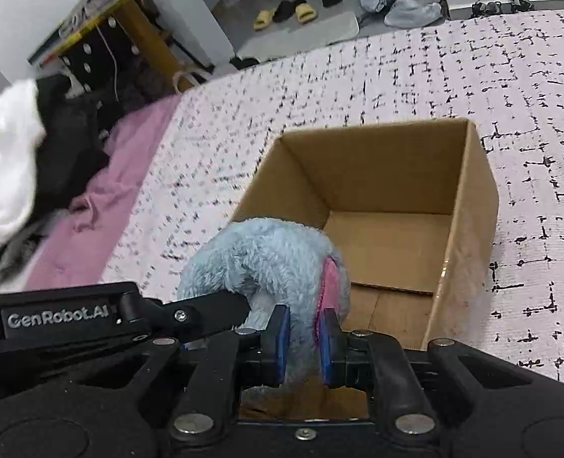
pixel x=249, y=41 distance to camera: 1.90 m
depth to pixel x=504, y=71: 0.36 m
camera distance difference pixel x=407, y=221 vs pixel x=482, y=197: 0.09 m
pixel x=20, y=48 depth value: 1.20 m
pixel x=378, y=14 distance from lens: 1.46 m
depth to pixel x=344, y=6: 1.69 m
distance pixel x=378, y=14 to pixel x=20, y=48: 1.60 m
